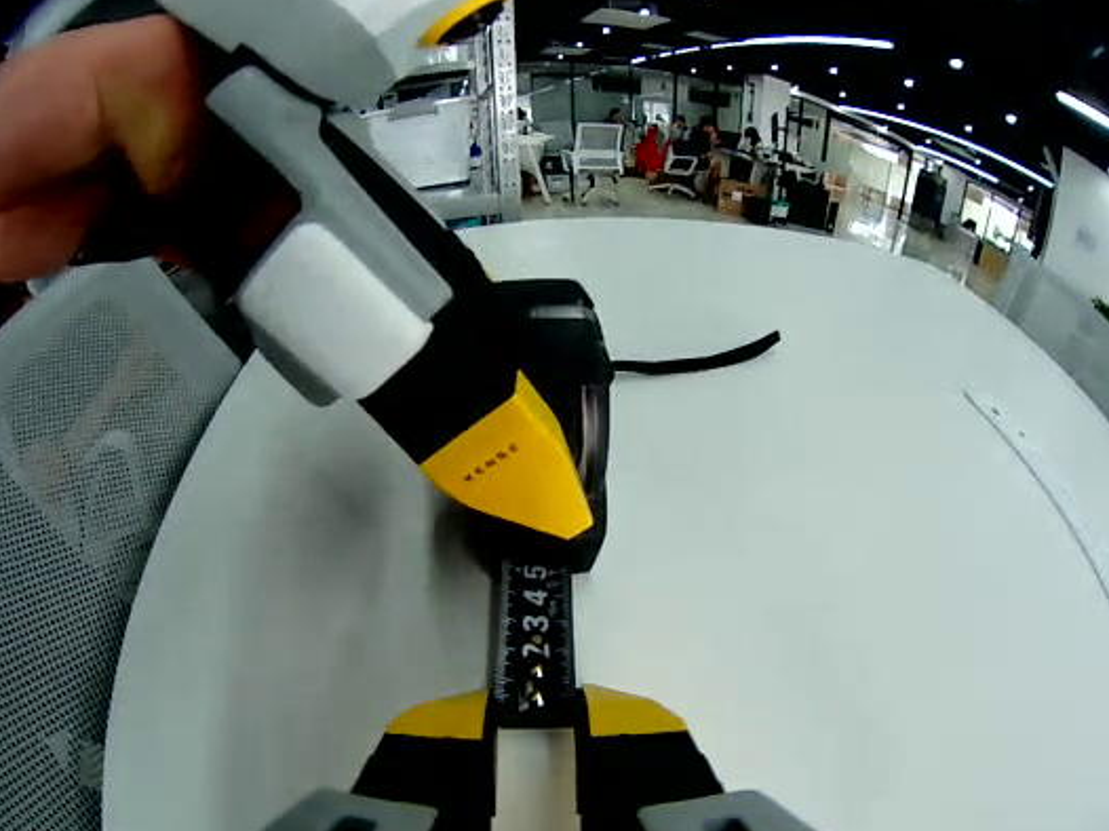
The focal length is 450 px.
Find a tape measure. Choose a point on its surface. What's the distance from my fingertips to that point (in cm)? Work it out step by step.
Where the fingertips would meet: pixel (556, 684), depth ≈ 12.5 cm
Tape measure: pixel (532, 690), depth ≈ 11.2 cm
Forward = object depth - fingertip depth = 11.2 - 12.5 = -1.3 cm
Right of the fingertips ≈ -0.7 cm
Down from the fingertips ≈ -0.4 cm
Total distance = √(forward² + right² + down²) = √((-1.3)² + (-0.7)² + (-0.4)²) = 1.5 cm
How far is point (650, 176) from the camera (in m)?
4.02
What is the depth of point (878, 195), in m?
3.22
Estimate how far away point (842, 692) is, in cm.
11.6
